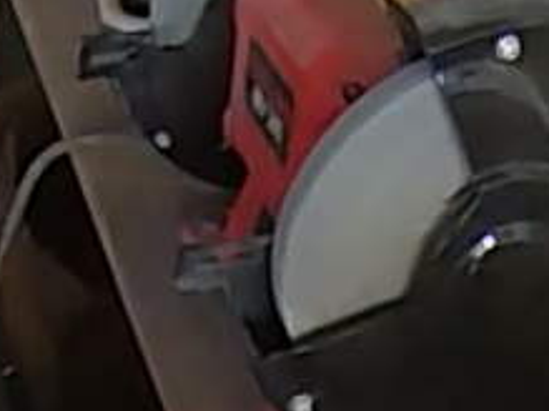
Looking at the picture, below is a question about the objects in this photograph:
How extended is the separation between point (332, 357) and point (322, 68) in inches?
5.37

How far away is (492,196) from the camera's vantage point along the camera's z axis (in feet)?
2.10

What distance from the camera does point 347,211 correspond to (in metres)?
0.63

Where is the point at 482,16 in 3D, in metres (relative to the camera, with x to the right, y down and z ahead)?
(0.084, -0.077, 0.607)

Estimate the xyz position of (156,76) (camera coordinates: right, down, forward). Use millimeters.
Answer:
(-68, -75, 869)

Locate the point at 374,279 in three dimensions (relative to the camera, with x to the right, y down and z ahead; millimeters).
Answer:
(43, 32, 648)

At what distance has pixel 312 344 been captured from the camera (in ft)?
2.13

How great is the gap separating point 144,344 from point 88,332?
1.968 feet

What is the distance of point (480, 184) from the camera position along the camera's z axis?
0.63m

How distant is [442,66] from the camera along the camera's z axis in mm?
602

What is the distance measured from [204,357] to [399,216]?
0.783 feet

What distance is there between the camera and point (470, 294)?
66.1 centimetres

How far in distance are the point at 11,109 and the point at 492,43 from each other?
1.05 meters

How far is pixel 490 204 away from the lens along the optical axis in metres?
0.64

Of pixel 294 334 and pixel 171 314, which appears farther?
pixel 171 314

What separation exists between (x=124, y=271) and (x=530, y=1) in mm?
336

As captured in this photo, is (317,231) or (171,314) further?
(171,314)

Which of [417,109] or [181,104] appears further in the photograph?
[181,104]

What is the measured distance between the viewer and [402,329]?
66.1 cm

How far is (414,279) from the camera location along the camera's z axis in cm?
65.1

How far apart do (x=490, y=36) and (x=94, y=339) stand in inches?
35.49
